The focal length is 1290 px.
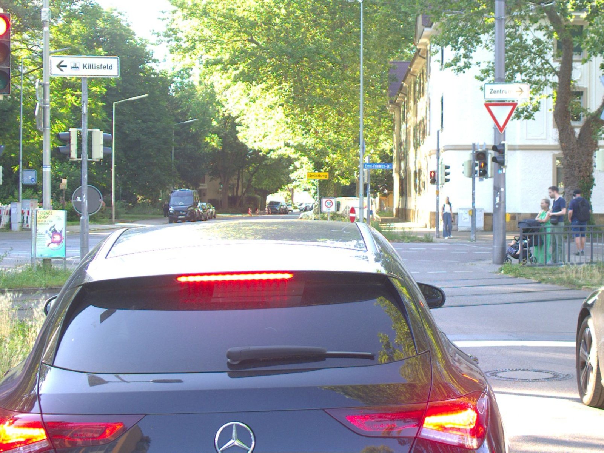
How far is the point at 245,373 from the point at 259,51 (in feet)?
193

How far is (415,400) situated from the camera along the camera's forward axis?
3.81 m

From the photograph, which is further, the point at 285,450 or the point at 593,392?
the point at 593,392

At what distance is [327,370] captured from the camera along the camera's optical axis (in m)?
3.78

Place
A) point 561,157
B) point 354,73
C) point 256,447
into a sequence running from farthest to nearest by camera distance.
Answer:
1. point 354,73
2. point 561,157
3. point 256,447

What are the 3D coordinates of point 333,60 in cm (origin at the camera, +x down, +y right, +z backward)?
(-797, 151, -6262)

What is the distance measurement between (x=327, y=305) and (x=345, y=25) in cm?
6258

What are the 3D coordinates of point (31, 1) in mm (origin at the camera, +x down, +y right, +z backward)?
(-11103, -13437, -64238)

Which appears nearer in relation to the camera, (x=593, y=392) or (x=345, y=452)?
(x=345, y=452)

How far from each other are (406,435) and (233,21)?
207 feet

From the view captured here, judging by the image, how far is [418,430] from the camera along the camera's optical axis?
3.65 meters

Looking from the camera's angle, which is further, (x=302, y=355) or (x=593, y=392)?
(x=593, y=392)

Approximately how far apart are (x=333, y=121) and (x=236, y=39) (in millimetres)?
10278

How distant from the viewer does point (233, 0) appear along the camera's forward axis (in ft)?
216

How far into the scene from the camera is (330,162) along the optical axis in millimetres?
67526

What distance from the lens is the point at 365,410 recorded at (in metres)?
3.70

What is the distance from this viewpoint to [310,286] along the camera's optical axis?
417 cm

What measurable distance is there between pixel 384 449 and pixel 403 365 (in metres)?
0.32

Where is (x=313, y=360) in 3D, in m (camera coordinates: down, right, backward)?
(0.39, 0.04, -3.81)

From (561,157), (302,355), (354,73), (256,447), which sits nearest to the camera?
(256,447)

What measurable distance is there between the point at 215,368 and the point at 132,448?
0.36m

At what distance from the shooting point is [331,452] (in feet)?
11.9

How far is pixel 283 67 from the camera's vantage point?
61.8 meters
